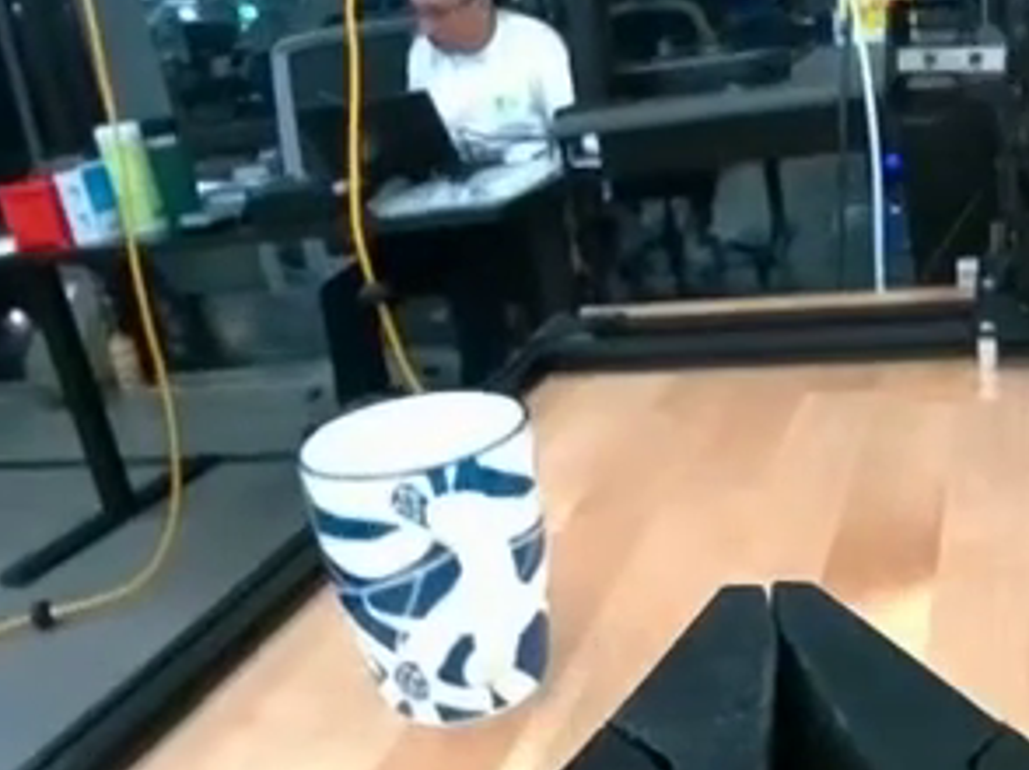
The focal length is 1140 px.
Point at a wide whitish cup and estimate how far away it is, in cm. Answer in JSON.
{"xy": [421, 488], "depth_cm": 38.1}
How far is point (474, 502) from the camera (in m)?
0.387
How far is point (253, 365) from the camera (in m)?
3.872
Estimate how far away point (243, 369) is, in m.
3.887
